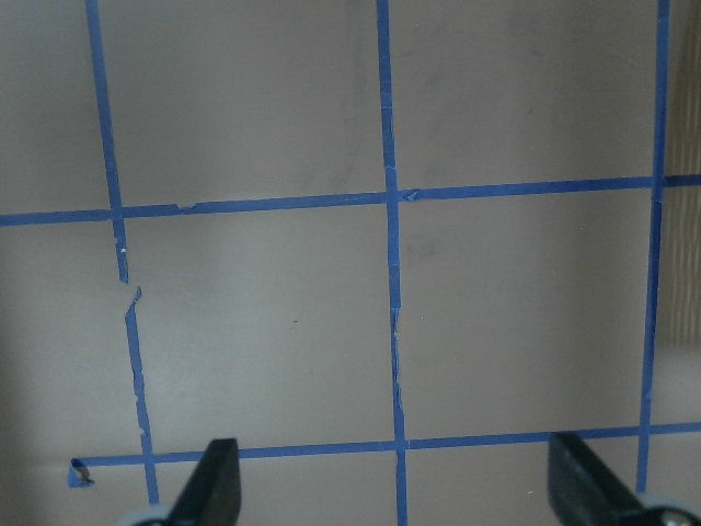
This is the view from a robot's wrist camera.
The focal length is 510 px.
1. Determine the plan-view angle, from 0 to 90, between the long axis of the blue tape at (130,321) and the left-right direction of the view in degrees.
89 deg
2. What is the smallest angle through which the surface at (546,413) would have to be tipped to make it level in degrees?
0 deg
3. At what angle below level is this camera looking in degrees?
80 deg
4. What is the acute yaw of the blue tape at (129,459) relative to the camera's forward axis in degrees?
88 deg
